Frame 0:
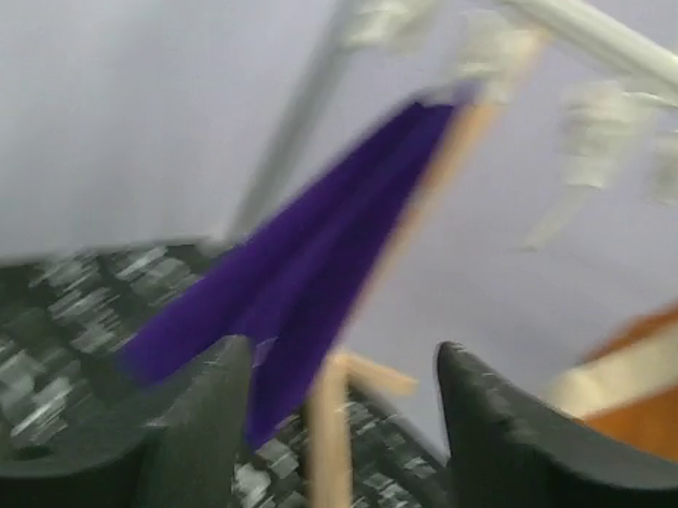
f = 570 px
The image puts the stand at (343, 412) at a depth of 64.3 centimetres.
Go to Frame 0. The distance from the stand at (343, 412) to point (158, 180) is 35.8 centimetres.
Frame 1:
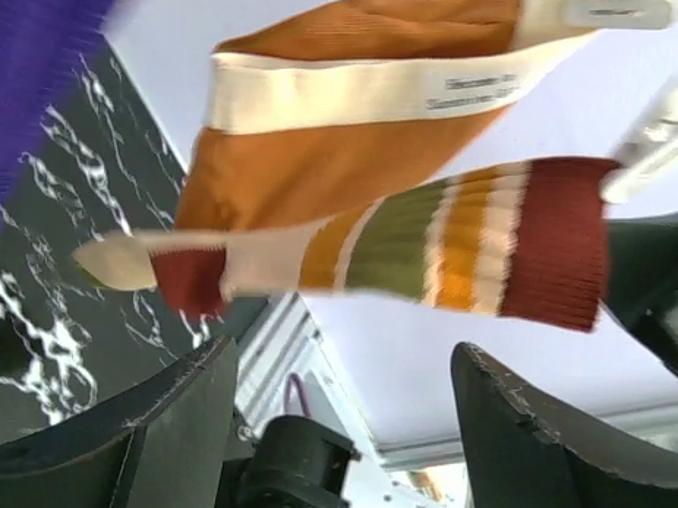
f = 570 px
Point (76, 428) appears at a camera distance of 8.5 centimetres.
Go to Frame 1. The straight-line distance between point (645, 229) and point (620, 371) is 47.0 centimetres.
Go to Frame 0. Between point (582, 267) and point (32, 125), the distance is 60.5 centimetres.
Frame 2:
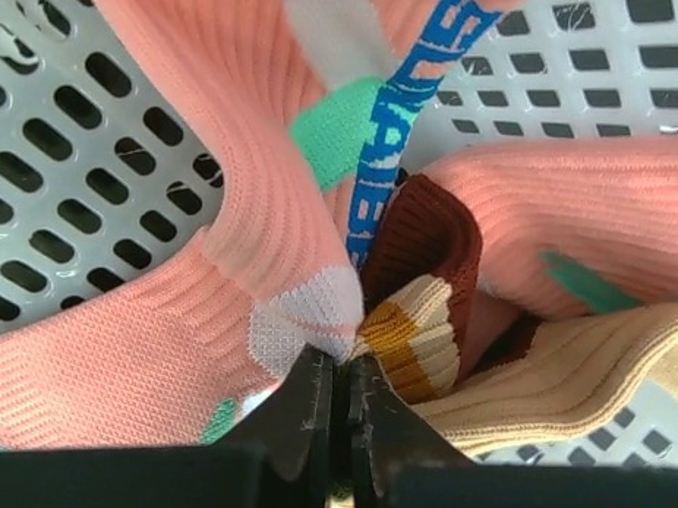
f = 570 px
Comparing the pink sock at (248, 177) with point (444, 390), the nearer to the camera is the pink sock at (248, 177).
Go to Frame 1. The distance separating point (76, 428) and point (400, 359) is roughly 68.3 centimetres.
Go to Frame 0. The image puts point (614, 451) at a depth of 7.9 centimetres.
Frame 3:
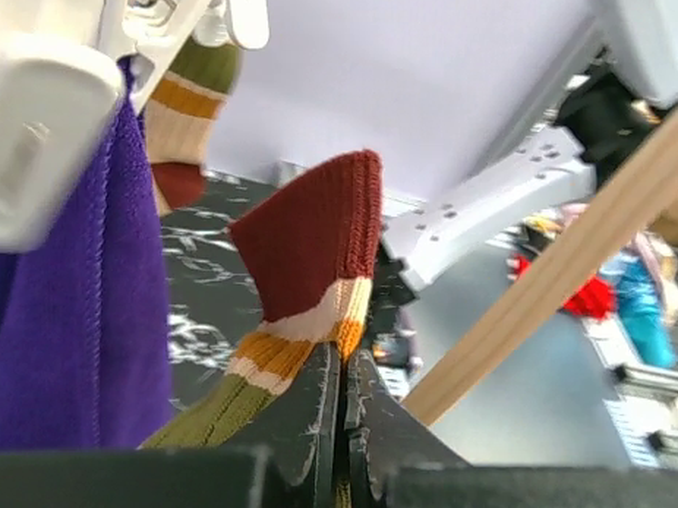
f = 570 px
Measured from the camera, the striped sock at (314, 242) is 17.0 centimetres away.
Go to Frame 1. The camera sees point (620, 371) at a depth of 67.8 centimetres.
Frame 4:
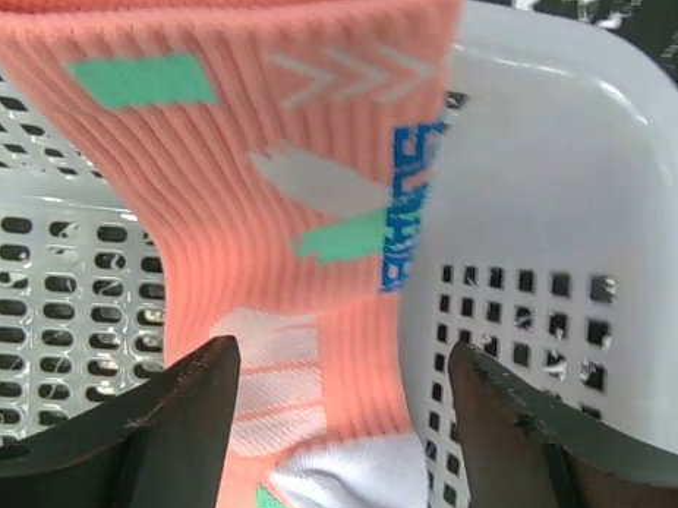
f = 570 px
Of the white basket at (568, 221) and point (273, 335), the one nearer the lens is the white basket at (568, 221).
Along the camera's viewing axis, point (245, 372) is 18.7 centimetres out.
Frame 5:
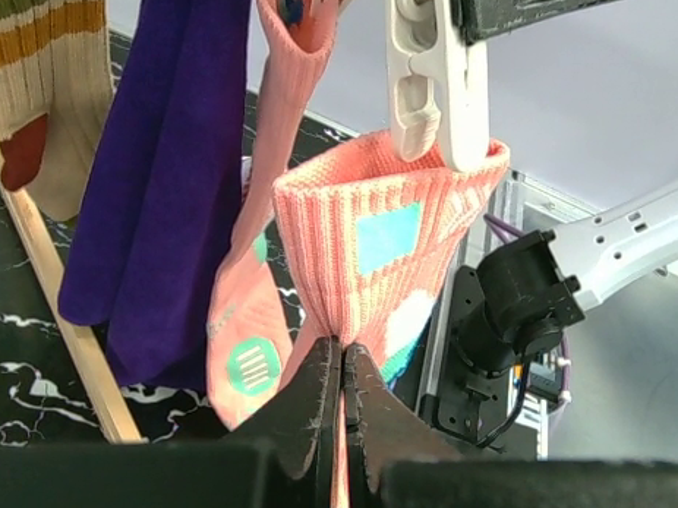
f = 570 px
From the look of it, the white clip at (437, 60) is 12.2 centimetres from the camera.
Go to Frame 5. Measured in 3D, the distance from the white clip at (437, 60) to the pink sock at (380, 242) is 4.4 centimetres.
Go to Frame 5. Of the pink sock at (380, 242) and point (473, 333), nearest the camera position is the pink sock at (380, 242).
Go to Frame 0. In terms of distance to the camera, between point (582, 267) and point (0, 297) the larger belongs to point (582, 267).
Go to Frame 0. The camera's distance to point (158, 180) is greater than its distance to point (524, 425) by 62.1 centimetres.
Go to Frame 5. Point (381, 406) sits 9.7 centimetres from the camera.
